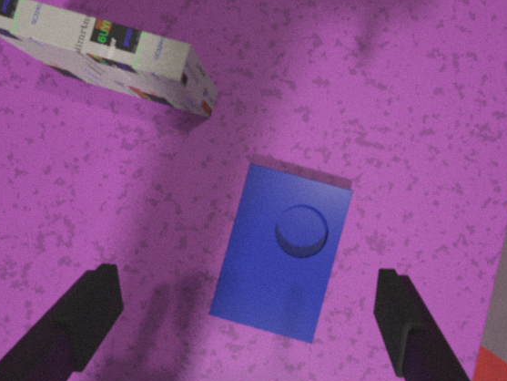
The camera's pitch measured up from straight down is 7°.
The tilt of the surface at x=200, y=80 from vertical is 0°.
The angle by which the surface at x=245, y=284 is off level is 0°.
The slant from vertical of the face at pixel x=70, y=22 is 90°.
